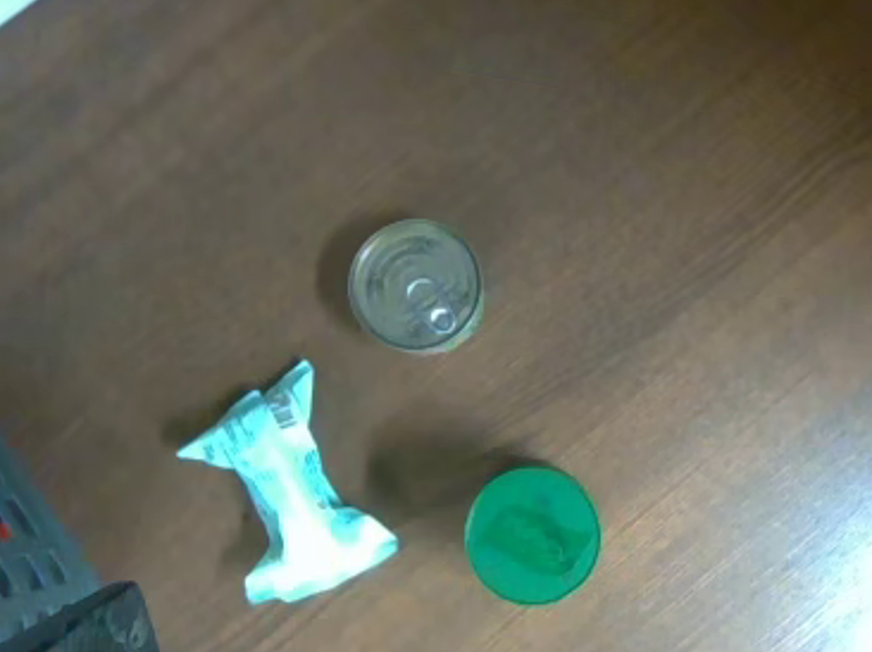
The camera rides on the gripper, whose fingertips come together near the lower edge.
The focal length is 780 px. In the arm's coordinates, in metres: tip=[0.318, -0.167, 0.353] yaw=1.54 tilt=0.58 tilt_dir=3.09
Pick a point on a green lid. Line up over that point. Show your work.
Green lid: at (530, 529)
Spot straight below the gripper: (546, 503)
Gap right in the image ≈ -0.008 m
Gap up in the image ≈ -0.013 m
Image right, in the arm's axes = (cos(yaw), sin(yaw)) = (cos(1.54), sin(1.54)) = (0.031, 1.000)
Image up, in the arm's axes = (-sin(yaw), cos(yaw)) = (-1.000, 0.031)
Move = gap right * image right + gap up * image up = -0.008 * (0.031, 1.000) + (-0.013) * (-1.000, 0.031) = (0.013, -0.008) m
Target = tip + move = (0.318, -0.167) + (0.013, -0.008) = (0.331, -0.175) m
Length of the move = sqrt(0.013^2 + (-0.008)^2) = 0.015 m
Lined up already (within 0.02 m)? 0.015 < 0.02, so yes
